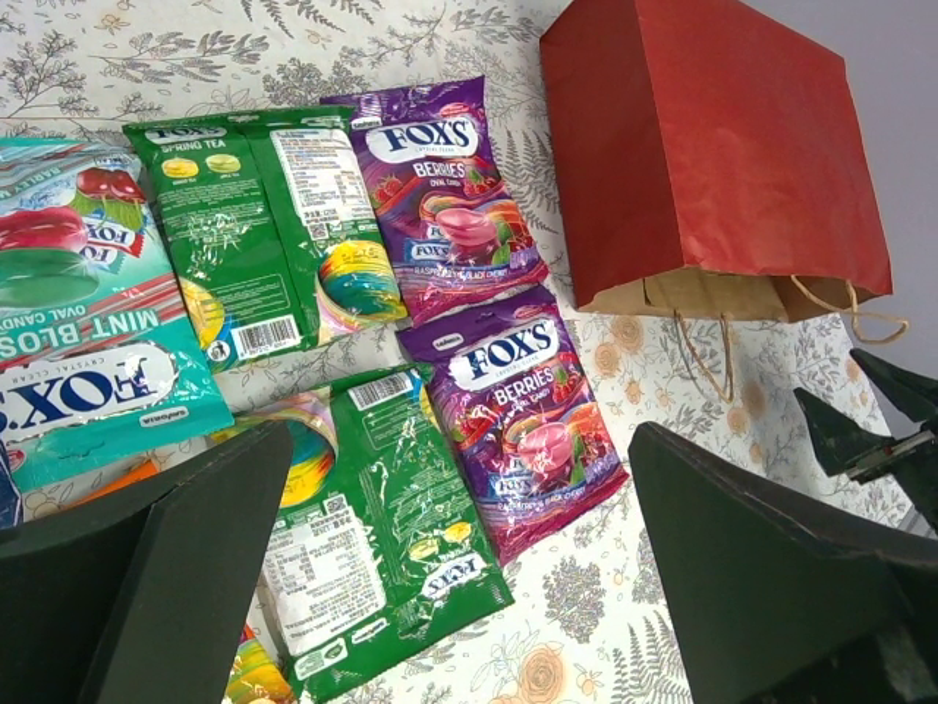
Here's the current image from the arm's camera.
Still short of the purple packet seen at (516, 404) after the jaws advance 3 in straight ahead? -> yes
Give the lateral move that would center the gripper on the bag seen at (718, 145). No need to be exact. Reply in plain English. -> 8 in right to line up with the bag seen at (718, 145).
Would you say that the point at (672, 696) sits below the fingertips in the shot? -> Yes.
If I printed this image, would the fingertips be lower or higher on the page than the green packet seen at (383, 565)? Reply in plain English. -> In the image, the fingertips appear higher than the green packet seen at (383, 565).
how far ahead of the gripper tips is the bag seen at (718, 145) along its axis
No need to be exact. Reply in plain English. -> Looks like 13 in.
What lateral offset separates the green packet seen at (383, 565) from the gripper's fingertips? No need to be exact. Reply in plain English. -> Maybe 2 in left.
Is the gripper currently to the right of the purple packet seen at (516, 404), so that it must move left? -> no
